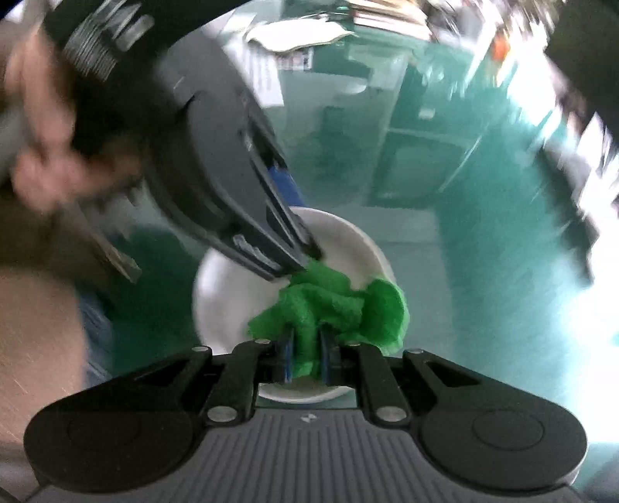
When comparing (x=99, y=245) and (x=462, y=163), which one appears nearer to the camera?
(x=99, y=245)

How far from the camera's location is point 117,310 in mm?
189

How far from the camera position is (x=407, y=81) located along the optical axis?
29.4 cm

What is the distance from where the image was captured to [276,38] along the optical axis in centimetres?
31.1

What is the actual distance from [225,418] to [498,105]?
458 millimetres

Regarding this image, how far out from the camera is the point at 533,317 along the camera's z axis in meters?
0.196

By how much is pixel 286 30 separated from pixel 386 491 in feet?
1.550

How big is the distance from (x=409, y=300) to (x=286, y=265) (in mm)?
106

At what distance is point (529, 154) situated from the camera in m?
0.268

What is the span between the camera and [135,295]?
0.194 m

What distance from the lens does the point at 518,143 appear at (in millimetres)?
272

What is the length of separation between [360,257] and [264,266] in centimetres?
5.9

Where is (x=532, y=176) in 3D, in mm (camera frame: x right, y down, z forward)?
(266, -103, 254)

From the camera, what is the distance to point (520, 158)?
262 mm

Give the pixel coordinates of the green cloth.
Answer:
[329, 305]

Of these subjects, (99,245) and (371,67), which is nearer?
(99,245)

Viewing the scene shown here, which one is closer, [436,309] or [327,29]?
[436,309]

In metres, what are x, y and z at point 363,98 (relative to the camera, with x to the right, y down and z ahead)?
(0.060, -0.179, 0.273)
